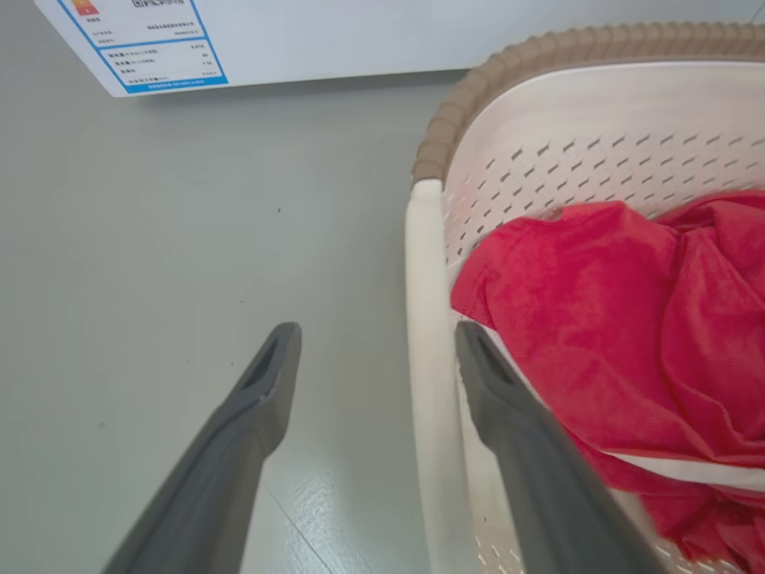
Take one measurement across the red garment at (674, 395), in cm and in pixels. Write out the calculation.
Actual size ~ 18.4 cm
Opposite edges: (674, 211), (674, 540)
Size in the image = 540 - 211 = 329 px
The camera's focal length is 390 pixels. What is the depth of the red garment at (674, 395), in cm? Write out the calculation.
Distance from the camera = focal length * actual size / size in the image = 390 * 18.4 / 329 = 21.8 cm
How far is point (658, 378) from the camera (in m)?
0.217
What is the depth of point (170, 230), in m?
0.285
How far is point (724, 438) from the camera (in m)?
0.192
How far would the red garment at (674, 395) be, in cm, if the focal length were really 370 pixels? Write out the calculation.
Distance from the camera = focal length * actual size / size in the image = 370 * 18.4 / 329 = 20.7 cm
